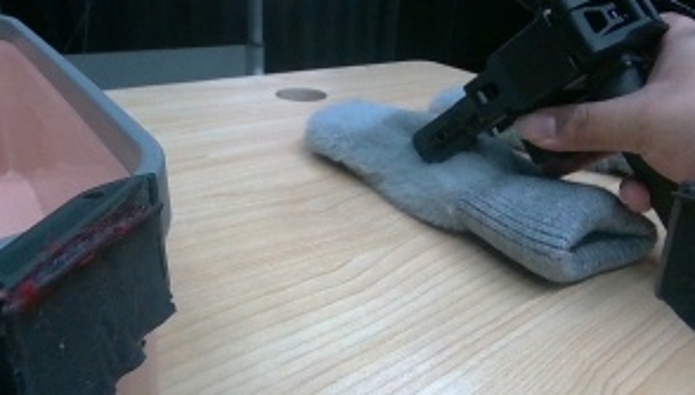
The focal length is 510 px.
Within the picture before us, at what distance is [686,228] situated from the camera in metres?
0.080

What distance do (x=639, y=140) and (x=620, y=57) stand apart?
0.039 meters

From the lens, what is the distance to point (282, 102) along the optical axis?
476 mm

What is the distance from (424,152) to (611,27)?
117 millimetres

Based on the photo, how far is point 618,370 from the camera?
18.6 cm

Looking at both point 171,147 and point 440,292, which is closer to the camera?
point 440,292

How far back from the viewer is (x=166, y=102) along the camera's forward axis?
0.453 m

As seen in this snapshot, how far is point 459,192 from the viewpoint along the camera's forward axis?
0.263m

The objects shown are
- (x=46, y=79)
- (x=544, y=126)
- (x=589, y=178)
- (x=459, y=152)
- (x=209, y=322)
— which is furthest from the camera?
(x=589, y=178)

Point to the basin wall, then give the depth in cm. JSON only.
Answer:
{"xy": [117, 140], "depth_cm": 14.4}

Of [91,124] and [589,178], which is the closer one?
[91,124]

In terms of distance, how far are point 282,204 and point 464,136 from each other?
107mm

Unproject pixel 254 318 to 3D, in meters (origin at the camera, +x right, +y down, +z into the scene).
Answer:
(-0.036, 0.047, 0.203)

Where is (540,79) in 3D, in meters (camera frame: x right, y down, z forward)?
(0.087, -0.053, 0.226)

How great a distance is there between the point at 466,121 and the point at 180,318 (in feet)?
0.541

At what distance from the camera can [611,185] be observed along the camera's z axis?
34.4 centimetres

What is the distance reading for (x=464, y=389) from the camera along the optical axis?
0.574 ft

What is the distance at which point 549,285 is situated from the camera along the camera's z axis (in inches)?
9.18
